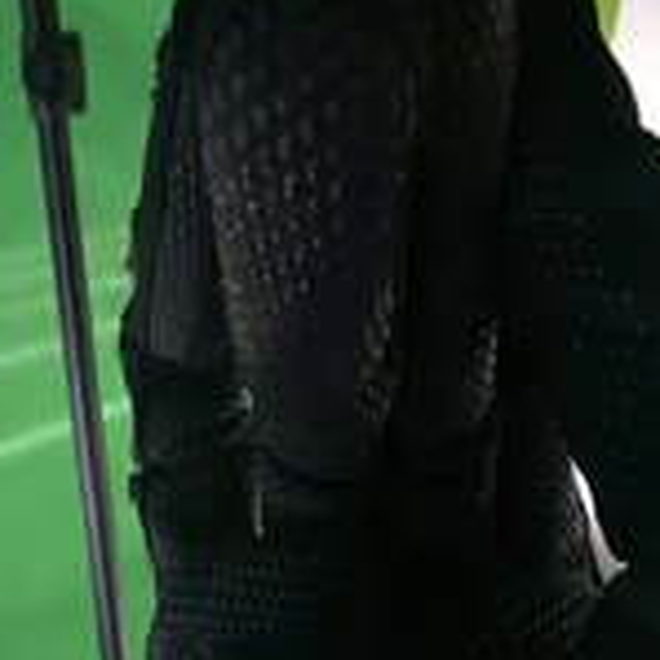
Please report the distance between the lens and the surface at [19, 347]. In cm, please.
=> 111.4cm
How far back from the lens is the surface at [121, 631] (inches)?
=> 15.9in
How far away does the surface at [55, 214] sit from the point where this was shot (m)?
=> 0.352m
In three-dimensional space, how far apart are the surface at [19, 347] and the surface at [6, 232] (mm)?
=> 141mm
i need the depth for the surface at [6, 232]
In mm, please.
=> 1077mm
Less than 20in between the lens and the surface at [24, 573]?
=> no
